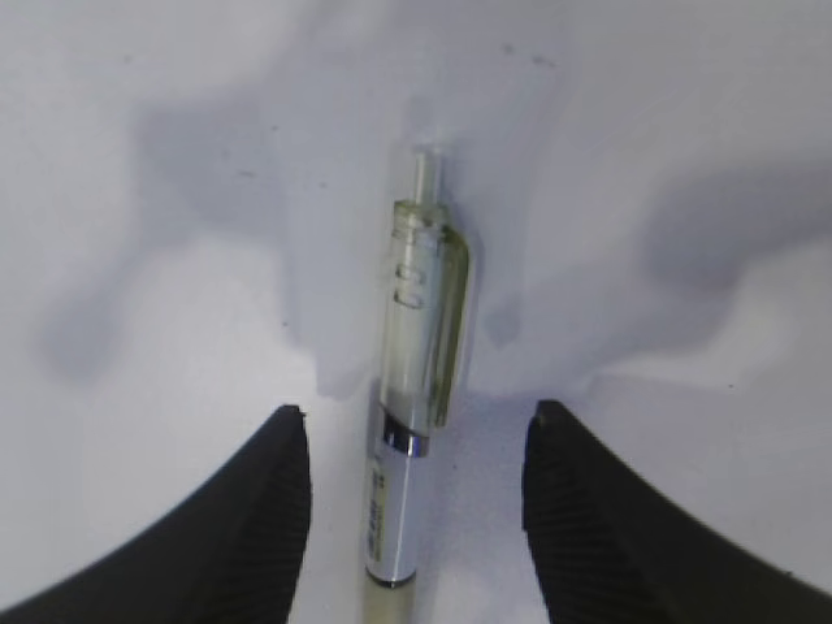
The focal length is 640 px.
<question>Vertical misalignment, gripper frame, to the pen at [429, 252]: how much and which way?
A) up 1.1 inches B) down 1.1 inches</question>
<answer>A</answer>
<question>How far in front of the end effector tip, along its axis, is the pen?</question>
<answer>0.5 inches</answer>
